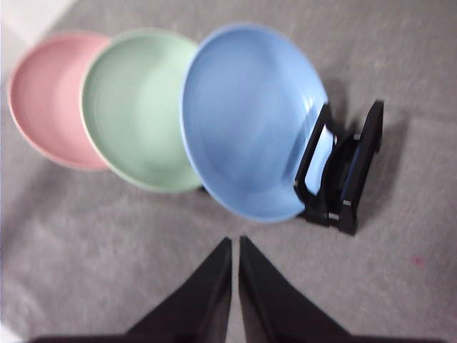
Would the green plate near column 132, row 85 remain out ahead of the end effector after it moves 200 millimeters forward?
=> yes
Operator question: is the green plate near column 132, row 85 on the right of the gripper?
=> no
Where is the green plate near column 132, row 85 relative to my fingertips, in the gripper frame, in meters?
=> Move 0.12 meters to the left, 0.03 meters up and 0.30 meters forward.
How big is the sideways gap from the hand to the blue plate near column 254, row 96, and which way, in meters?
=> Maybe 0.02 meters to the right.
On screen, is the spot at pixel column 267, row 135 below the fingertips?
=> No.
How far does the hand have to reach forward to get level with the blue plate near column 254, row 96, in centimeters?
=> Around 26 centimeters forward.
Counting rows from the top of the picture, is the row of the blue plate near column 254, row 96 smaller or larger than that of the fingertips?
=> The row number is smaller for the blue plate near column 254, row 96.
